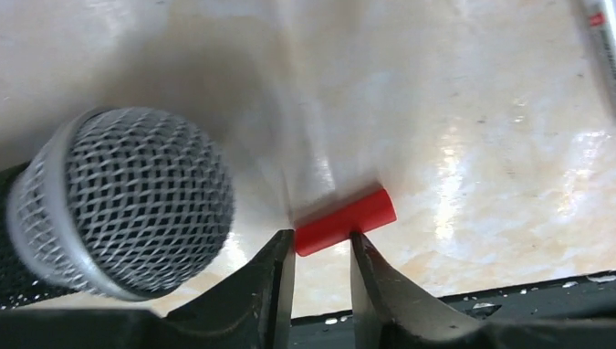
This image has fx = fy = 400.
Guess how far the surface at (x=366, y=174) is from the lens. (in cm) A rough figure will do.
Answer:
14 cm.
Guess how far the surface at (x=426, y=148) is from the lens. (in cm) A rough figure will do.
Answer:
13 cm.
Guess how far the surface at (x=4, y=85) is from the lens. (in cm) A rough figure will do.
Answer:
11 cm.
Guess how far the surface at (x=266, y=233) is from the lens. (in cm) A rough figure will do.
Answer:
16 cm.
